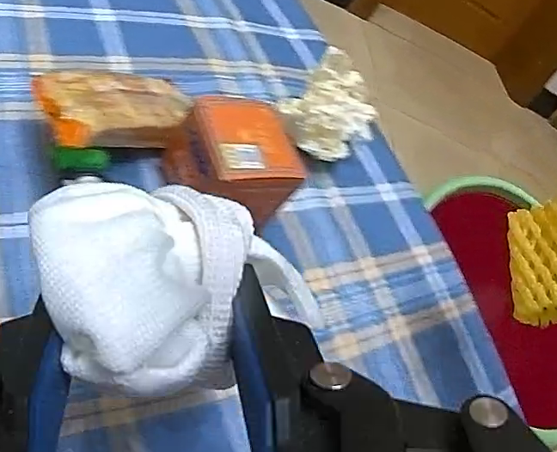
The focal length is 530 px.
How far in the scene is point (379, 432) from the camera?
0.074 metres

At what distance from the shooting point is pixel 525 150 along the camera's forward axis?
193.2 centimetres

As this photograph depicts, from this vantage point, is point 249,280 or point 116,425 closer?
point 249,280

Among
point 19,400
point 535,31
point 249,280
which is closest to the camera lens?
point 19,400

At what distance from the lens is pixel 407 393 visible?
257mm

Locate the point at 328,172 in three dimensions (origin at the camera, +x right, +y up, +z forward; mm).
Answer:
(31, 32, 321)

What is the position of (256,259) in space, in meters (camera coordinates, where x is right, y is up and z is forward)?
(-0.005, -0.008, 0.128)

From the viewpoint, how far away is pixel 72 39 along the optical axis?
27.9cm

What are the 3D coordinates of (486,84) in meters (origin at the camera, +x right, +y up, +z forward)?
(0.919, 0.560, 2.099)

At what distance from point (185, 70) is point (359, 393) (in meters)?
0.266

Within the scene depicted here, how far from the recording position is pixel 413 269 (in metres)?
0.309

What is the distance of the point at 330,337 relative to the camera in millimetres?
253

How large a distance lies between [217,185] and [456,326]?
17.7cm

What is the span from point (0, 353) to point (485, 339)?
0.953 ft

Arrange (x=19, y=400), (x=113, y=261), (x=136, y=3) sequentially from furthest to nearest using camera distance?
(x=136, y=3) > (x=113, y=261) > (x=19, y=400)

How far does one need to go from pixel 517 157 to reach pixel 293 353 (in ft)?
6.514

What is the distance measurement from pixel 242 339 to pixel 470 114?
1918 mm

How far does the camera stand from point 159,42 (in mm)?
314

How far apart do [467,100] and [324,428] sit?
6.610ft

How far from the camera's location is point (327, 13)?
1.732 meters

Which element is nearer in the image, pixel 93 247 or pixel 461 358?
pixel 93 247

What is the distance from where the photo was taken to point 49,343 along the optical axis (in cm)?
8.7

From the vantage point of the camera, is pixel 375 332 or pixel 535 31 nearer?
pixel 375 332
